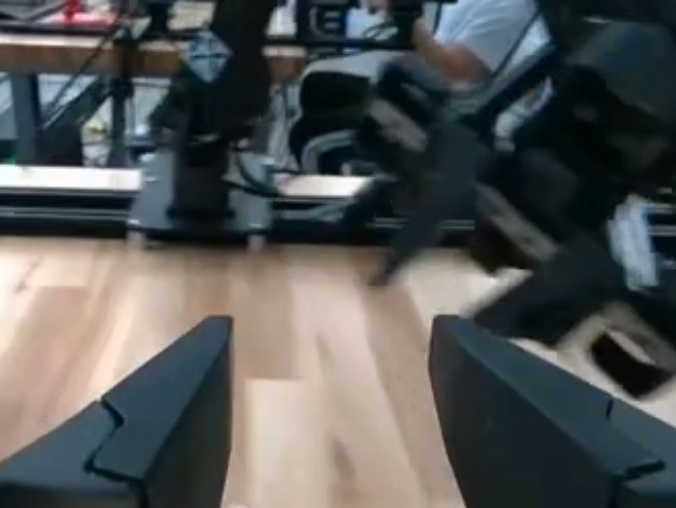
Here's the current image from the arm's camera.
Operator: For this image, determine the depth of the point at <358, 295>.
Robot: The depth is 54.6 cm.
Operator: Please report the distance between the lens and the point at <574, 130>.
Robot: Depth: 29.0 cm.
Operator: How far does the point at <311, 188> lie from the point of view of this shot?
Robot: Depth: 69.1 cm.
